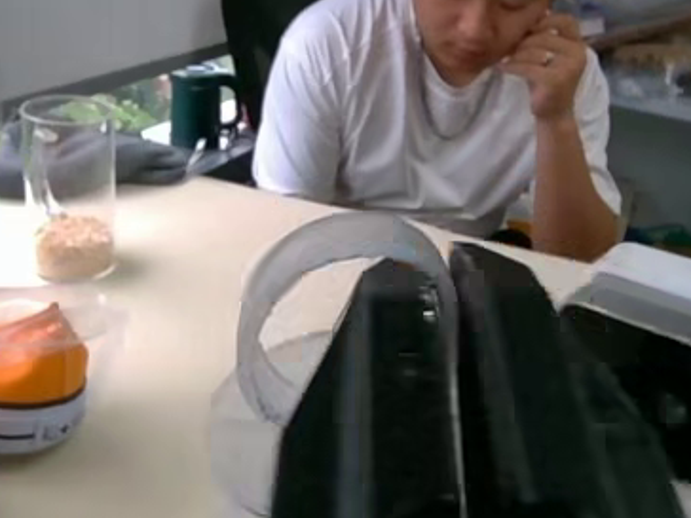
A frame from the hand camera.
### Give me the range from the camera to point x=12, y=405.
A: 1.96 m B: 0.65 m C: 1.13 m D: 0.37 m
D: 0.37 m

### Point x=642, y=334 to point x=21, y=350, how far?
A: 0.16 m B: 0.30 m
B: 0.30 m

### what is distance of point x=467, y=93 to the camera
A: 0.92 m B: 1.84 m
A: 0.92 m

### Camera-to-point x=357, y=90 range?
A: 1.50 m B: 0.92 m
B: 0.92 m

